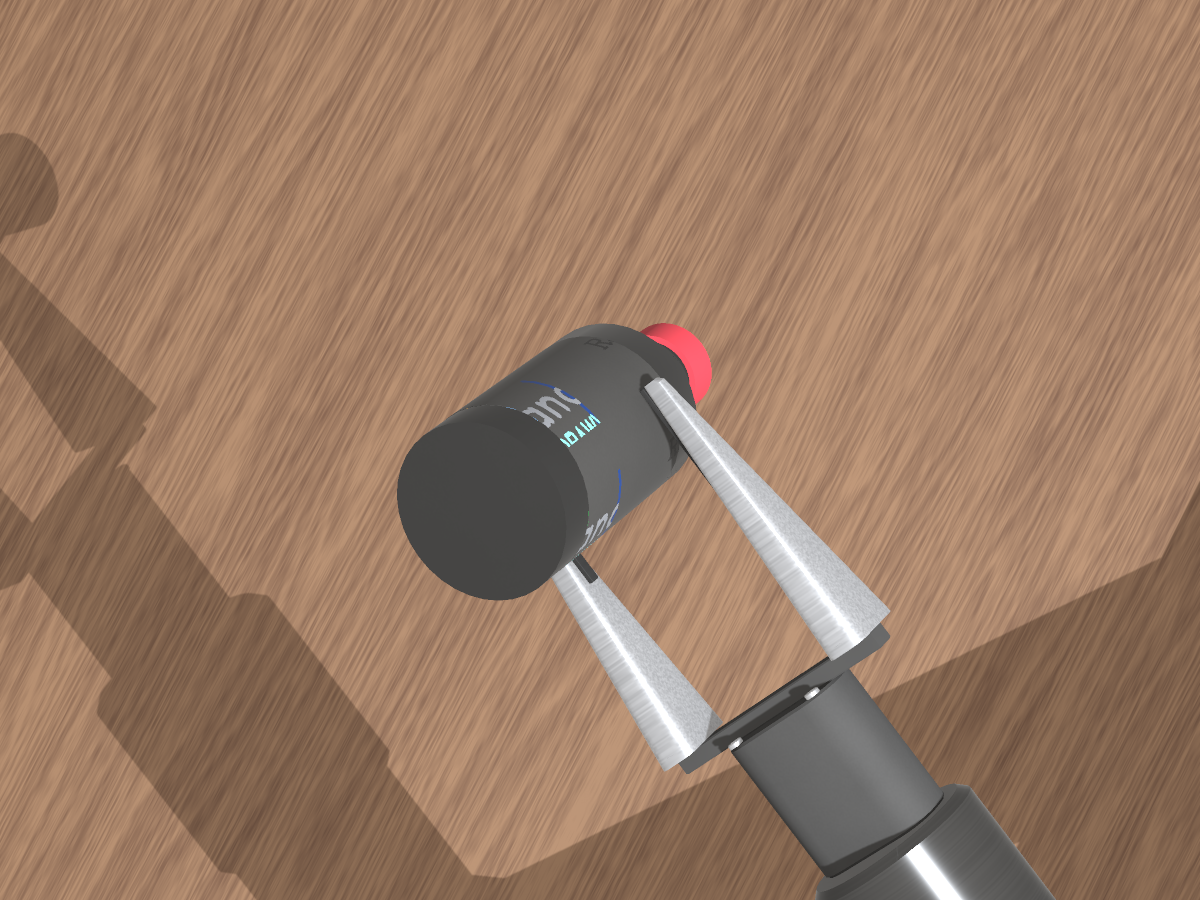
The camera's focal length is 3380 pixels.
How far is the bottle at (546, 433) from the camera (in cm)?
101.6
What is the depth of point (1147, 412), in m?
1.988
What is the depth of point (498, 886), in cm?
196.6
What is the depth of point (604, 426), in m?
1.012
